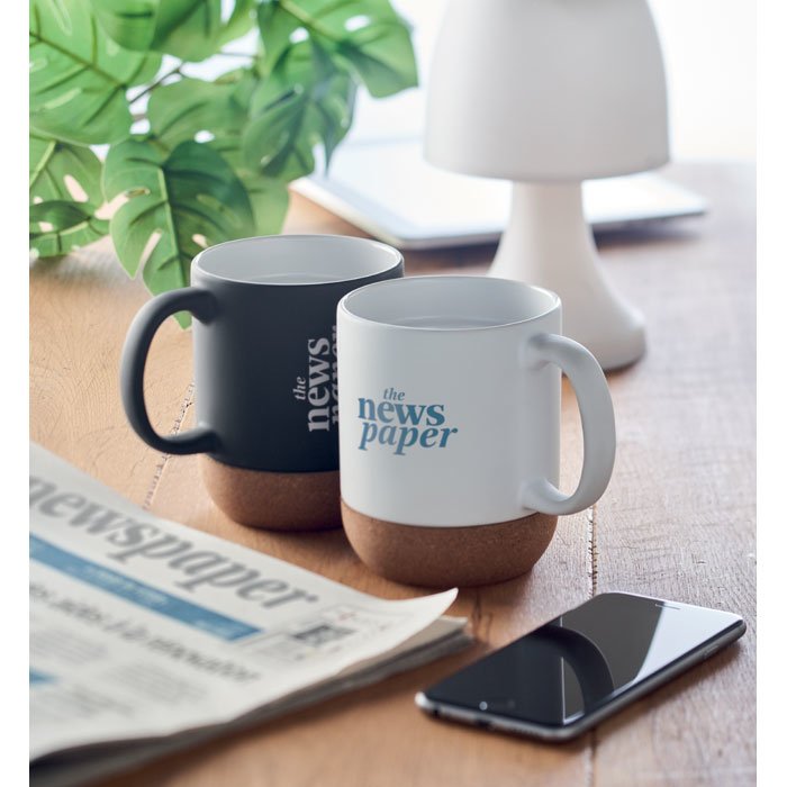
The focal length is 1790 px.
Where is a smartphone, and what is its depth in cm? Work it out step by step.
Location: (582, 665)
Edge pixels: (427, 712), (738, 615)
Apparent size = sqrt((738 - 427)^2 + (712 - 615)^2) = 326 px
Physical size ≈ 11.2 cm
Depth = focal length * physical size / apparent size = 1790 * 11.2 / 326 = 61.5 cm
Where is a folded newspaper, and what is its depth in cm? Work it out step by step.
Location: (182, 632)
Edge pixels: (30, 622), (462, 645)
Apparent size = sqrt((462 - 30)^2 + (645 - 622)^2) = 433 px
Physical size ≈ 15.1 cm
Depth = focal length * physical size / apparent size = 1790 * 15.1 / 433 = 62.4 cm
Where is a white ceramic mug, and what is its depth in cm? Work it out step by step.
Location: (461, 426)
Edge pixels: (459, 276), (461, 584)
Apparent size = sqrt((461 - 459)^2 + (584 - 276)^2) = 308 px
Physical size ≈ 11.3 cm
Depth = focal length * physical size / apparent size = 1790 * 11.3 / 308 = 65.7 cm
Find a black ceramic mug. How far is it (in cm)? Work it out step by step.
Location: (262, 370)
Edge pixels: (244, 523), (280, 235)
Apparent size = sqrt((280 - 244)^2 + (523 - 235)^2) = 290 px
Physical size ≈ 11.5 cm
Depth = focal length * physical size / apparent size = 1790 * 11.5 / 290 = 71.0 cm
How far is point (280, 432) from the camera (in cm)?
71.0
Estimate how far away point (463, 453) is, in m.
0.65
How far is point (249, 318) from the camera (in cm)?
70.3
